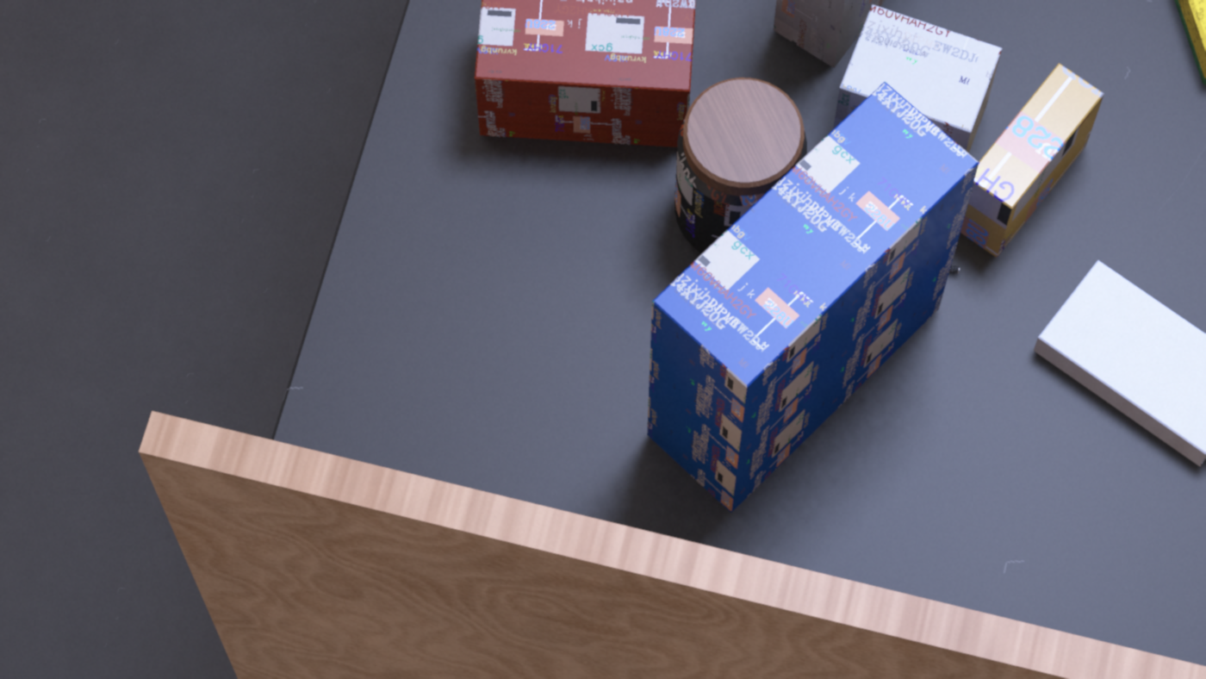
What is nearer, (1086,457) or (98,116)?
(1086,457)

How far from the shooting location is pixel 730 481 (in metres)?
1.562

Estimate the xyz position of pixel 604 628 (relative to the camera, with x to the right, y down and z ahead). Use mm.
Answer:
(1, 136, 1452)

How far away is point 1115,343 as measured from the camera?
5.304 ft

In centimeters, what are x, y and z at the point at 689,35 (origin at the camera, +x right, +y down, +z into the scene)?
(4.6, -16.0, 162.4)

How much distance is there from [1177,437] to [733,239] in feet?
0.975

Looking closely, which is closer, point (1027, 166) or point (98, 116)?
point (1027, 166)

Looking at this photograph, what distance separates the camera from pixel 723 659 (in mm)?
1450

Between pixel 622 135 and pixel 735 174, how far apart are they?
12.6cm

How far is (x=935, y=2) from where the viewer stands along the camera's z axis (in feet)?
5.615

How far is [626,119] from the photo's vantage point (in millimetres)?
1650

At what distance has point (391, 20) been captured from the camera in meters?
2.595

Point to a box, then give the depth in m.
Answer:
(805, 295), 1.442 m

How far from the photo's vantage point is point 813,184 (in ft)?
4.799

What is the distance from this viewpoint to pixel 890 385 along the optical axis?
64.17 inches

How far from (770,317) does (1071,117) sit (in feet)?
0.863

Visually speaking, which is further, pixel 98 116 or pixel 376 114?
pixel 98 116

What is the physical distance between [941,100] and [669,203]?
16.1 cm
